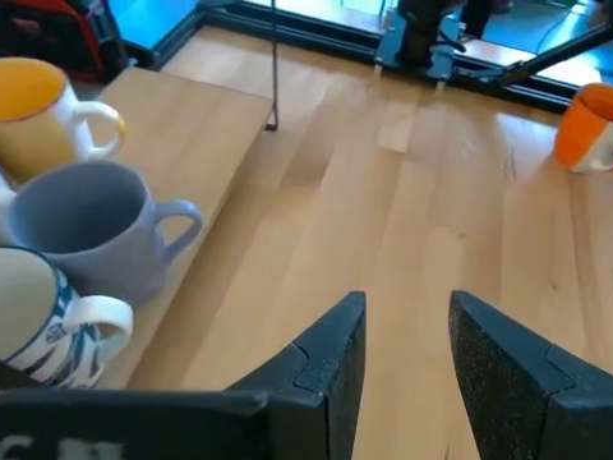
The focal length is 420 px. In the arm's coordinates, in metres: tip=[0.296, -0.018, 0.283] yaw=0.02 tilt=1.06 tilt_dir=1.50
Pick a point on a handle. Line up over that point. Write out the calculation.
Handle: at (87, 109)
Where the gripper would land: below the picture
Offset right in the picture ≈ -0.239 m
Offset up in the picture ≈ 0.263 m
Picture right, in the arm's axes = (cos(yaw), sin(yaw)) = (cos(0.02), sin(0.02)) = (1.000, 0.020)
Picture up, in the arm's axes = (-sin(yaw), cos(yaw)) = (-0.020, 1.000)
Move = offset right · picture right + offset up · picture up = -0.239 · (1.000, 0.020) + 0.263 · (-0.020, 1.000) = (-0.244, 0.258) m
Target = tip + move = (0.296, -0.018) + (-0.244, 0.258) = (0.052, 0.240) m
Distance to move = √((-0.244)² + 0.258²) = 0.355 m
Lined up before moving (within 0.02 m)? 0.355 ≥ 0.02, so no
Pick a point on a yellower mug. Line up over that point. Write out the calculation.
Yellower mug: at (19, 107)
Where the gripper would land: below the picture
Offset right in the picture ≈ -0.291 m
Offset up in the picture ≈ 0.254 m
Picture right, in the arm's axes = (cos(yaw), sin(yaw)) = (cos(0.02), sin(0.02)) = (1.000, 0.020)
Picture up, in the arm's axes = (-sin(yaw), cos(yaw)) = (-0.020, 1.000)
Move = offset right · picture right + offset up · picture up = -0.291 · (1.000, 0.020) + 0.254 · (-0.020, 1.000) = (-0.296, 0.248) m
Target = tip + move = (0.296, -0.018) + (-0.296, 0.248) = (0.000, 0.230) m
Distance to move = √((-0.296)² + 0.248²) = 0.386 m
Lined up before moving (within 0.02 m)? 0.386 ≥ 0.02, so no
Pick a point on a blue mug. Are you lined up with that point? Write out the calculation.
Blue mug: at (30, 340)
Where the gripper would land: below the picture
Offset right in the picture ≈ -0.171 m
Offset up in the picture ≈ 0.041 m
Picture right, in the arm's axes = (cos(yaw), sin(yaw)) = (cos(0.02), sin(0.02)) = (1.000, 0.020)
Picture up, in the arm's axes = (-sin(yaw), cos(yaw)) = (-0.020, 1.000)
Move = offset right · picture right + offset up · picture up = -0.171 · (1.000, 0.020) + 0.041 · (-0.020, 1.000) = (-0.172, 0.038) m
Target = tip + move = (0.296, -0.018) + (-0.172, 0.038) = (0.124, 0.020) m
Distance to move = √((-0.172)² + 0.038²) = 0.176 m
Lined up (within 0.02 m)? 0.176 ≥ 0.02, so no
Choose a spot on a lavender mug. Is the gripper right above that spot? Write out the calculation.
Lavender mug: at (84, 212)
Where the gripper would land: below the picture
Offset right in the picture ≈ -0.206 m
Offset up in the picture ≈ 0.162 m
Picture right, in the arm's axes = (cos(yaw), sin(yaw)) = (cos(0.02), sin(0.02)) = (1.000, 0.020)
Picture up, in the arm's axes = (-sin(yaw), cos(yaw)) = (-0.020, 1.000)
Move = offset right · picture right + offset up · picture up = -0.206 · (1.000, 0.020) + 0.162 · (-0.020, 1.000) = (-0.209, 0.158) m
Target = tip + move = (0.296, -0.018) + (-0.209, 0.158) = (0.087, 0.140) m
Distance to move = √((-0.209)² + 0.158²) = 0.262 m
Lined up (within 0.02 m)? 0.262 ≥ 0.02, so no
